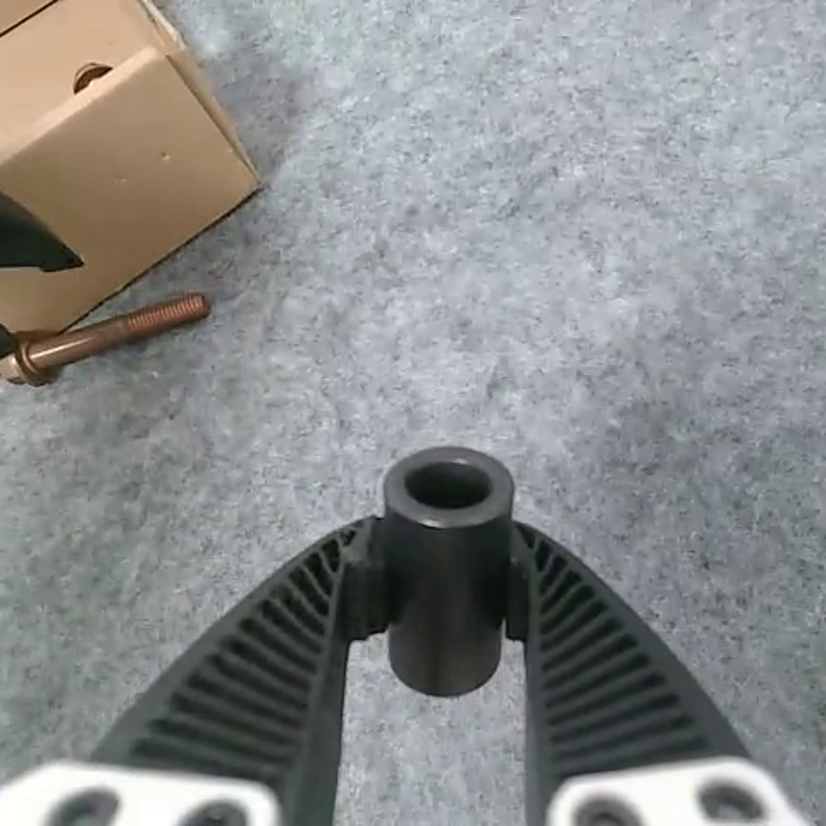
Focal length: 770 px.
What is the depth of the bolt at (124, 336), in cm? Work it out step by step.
True size ≈ 6.8 cm
Opposite edges: (10, 363), (204, 318)
Apparent size = √((204 − 10)² + (363 − 318)²) = 199 px
Distance from the camera = focal length × true size / apparent size = 770 × 6.8 / 199 = 26.3 cm
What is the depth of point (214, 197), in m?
0.289
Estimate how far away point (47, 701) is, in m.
0.237
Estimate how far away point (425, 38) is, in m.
0.316
